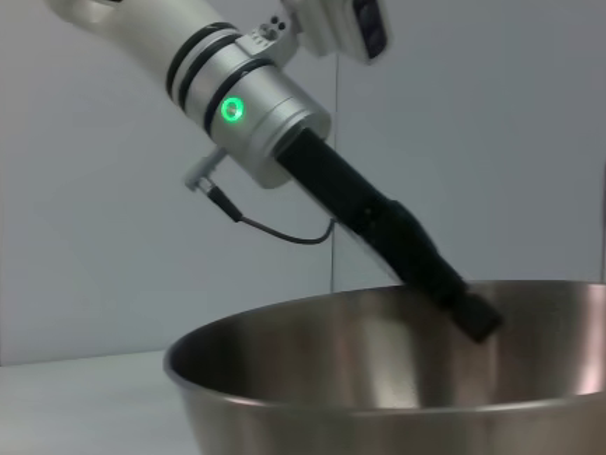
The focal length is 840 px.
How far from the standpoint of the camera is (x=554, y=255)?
29.32 inches

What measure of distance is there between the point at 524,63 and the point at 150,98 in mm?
376

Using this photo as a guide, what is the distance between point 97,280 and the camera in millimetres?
873

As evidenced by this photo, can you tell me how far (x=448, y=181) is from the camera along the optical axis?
85.7 cm

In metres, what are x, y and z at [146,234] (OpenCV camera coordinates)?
(-0.168, 0.007, 0.900)

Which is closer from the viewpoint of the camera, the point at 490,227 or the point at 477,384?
the point at 477,384

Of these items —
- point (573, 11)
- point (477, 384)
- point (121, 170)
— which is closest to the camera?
point (477, 384)

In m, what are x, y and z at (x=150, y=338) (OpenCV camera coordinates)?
(-0.165, 0.120, 0.908)

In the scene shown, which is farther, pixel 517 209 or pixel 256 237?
pixel 256 237

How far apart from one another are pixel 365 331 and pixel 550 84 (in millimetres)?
356

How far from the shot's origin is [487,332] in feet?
1.529

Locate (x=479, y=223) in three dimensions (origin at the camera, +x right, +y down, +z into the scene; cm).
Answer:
(16.8, -0.4, 82.1)

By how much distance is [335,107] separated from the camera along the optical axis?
101.7 centimetres

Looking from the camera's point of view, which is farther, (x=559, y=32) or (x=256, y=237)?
(x=256, y=237)

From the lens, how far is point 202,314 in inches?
37.06

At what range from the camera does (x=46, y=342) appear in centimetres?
84.8

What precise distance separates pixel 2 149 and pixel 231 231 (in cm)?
26.5

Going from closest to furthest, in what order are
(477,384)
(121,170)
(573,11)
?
(477,384), (573,11), (121,170)

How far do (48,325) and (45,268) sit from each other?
0.193 feet

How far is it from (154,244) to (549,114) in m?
0.418

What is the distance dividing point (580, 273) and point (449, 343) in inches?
11.12

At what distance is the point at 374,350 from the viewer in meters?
0.490

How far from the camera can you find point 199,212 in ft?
3.061
